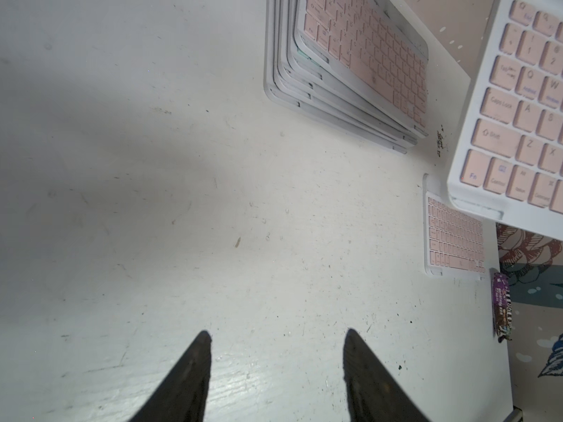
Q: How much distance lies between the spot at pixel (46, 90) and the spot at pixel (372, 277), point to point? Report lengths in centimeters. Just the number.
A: 31.6
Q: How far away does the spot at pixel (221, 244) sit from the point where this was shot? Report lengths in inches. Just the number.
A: 7.0
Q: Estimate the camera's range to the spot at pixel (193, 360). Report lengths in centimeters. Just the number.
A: 7.6
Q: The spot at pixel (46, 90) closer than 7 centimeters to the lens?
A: No
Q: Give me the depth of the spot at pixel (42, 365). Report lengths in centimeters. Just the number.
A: 11.5
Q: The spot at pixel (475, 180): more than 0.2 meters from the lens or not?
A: No
